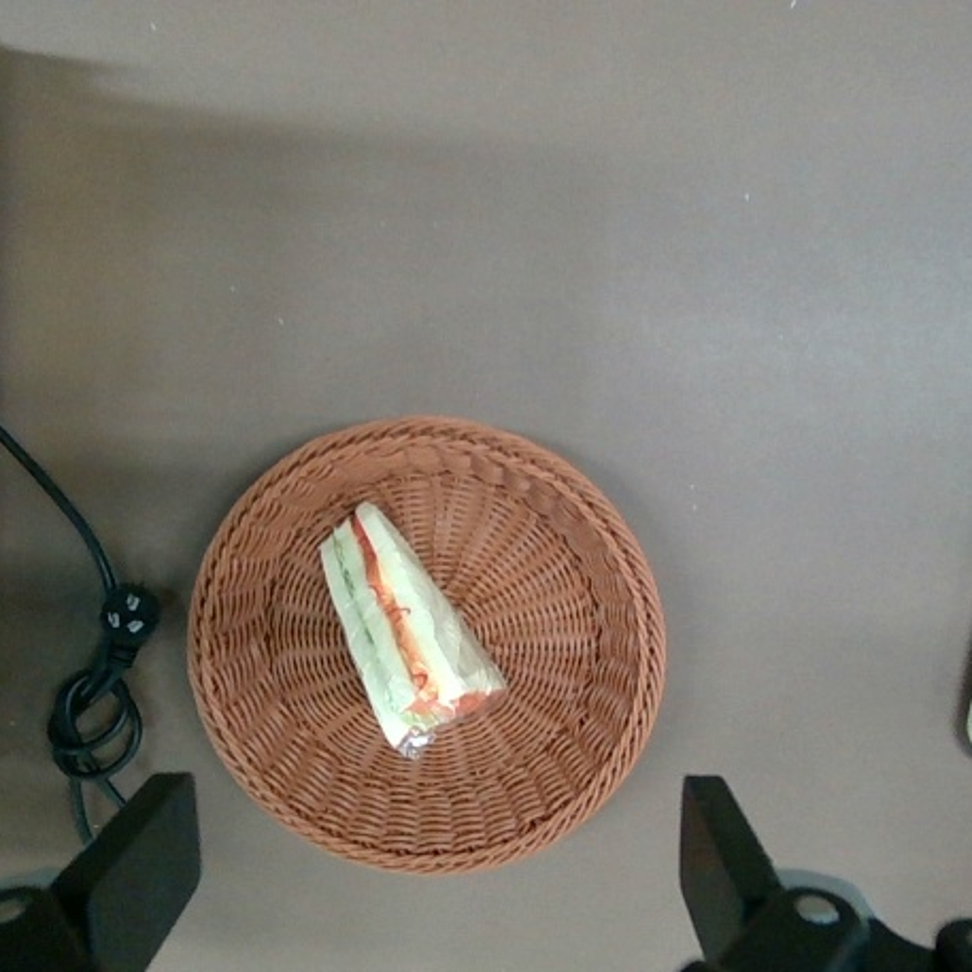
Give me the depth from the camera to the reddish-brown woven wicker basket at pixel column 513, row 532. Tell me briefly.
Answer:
21.3 inches or so.
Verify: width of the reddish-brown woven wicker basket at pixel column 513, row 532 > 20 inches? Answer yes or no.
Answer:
no
